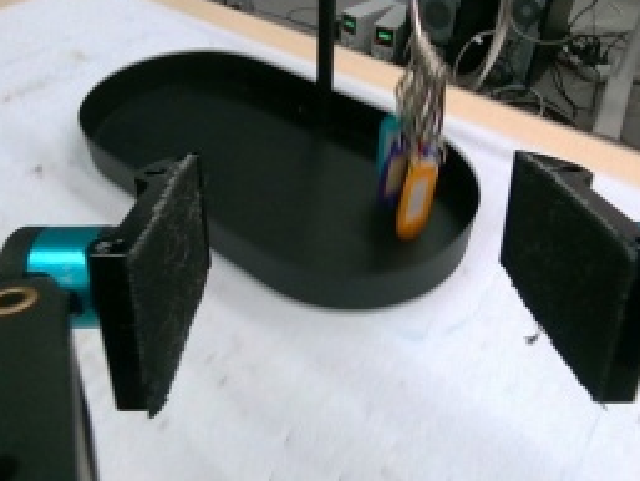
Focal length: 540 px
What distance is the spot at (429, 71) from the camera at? Approximately 26.5 centimeters
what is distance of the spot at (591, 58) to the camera Approximately 179.9 centimeters
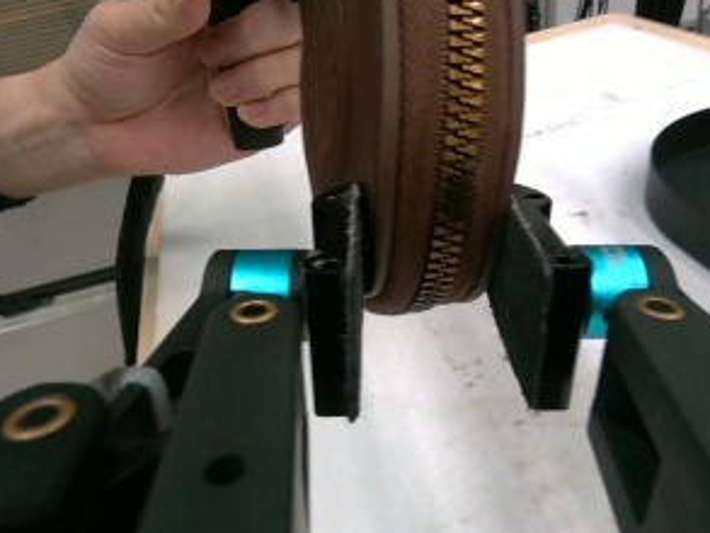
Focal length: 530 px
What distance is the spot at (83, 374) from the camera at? Approximately 118.0 centimeters
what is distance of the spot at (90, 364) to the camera Approximately 119.8 centimeters
